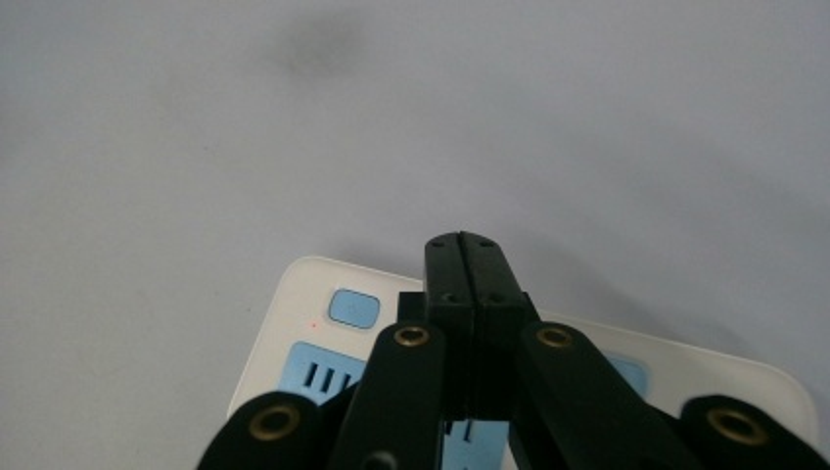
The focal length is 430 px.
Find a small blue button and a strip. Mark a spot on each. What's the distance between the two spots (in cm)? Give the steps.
Small blue button: pixel (355, 308), depth: about 14.4 cm
Strip: pixel (292, 314), depth: about 14.9 cm
Gap in the image plane: about 2.3 cm
Depth gap = 14.9 - 14.4 = 0.5 cm
Straight-line distance = sqrt(gap in the image plane^2 + depth gap^2) = sqrt(2.3^2 + 0.5^2) = 2.4 cm
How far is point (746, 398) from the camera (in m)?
0.11
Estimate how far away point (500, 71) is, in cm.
20.2
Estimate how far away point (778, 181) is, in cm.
15.5
